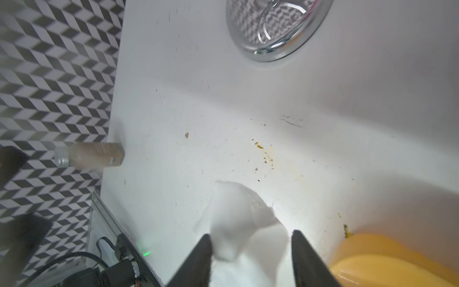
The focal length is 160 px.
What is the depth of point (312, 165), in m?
0.199
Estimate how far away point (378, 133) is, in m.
0.168
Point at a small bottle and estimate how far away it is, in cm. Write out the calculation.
Location: (86, 156)
Edge pixels: (89, 142), (89, 168)
Span in pixels = 168 - 142 = 26 px
True span ≈ 6.1 cm
Depth = focal length * true span / span in pixels = 160 * 6.1 / 26 = 37.5 cm
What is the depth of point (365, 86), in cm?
17.3
